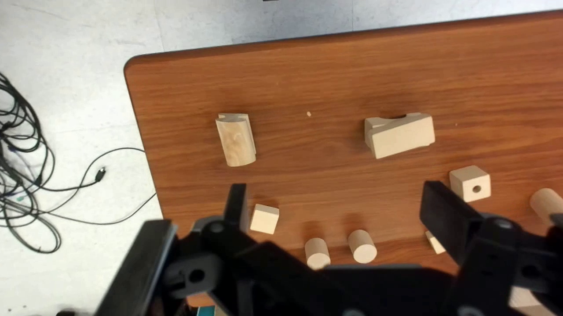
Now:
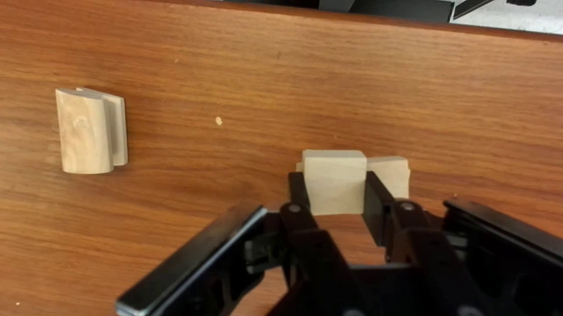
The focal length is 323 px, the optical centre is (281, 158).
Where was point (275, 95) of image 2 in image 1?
[341, 91]
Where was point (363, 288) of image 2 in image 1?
on the gripper
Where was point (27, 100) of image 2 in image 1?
[186, 129]
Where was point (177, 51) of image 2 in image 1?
[276, 78]
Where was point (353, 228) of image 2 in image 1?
[399, 157]
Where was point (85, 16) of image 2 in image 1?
[214, 69]
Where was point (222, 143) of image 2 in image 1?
[312, 127]
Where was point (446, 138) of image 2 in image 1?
[447, 93]
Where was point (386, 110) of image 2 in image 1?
[409, 85]
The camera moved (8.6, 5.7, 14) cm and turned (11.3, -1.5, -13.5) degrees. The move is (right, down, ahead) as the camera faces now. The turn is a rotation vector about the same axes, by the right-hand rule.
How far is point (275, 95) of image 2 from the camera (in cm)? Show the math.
Same point in image 1: (341, 91)
Lens distortion: small
Corrected for the turn = (341, 91) rotated by (-11.3, 1.5, 13.5) degrees = (355, 171)
Shift in x = 355 - 275 = 80 px
Pixels from centre = 355 - 281 = 74 px
Depth = (focal length * move right - pixels from centre * move ahead) / shift = (323 * 8.6 - 74 * 14) / 80 = (2777.8 - 1036) / 80 = 1741.8 / 80 = 21.8 cm
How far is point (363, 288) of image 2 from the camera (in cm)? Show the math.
Same point in image 1: it moves with the camera, so can't triangulate
Depth by eye ≈ 8.8 cm
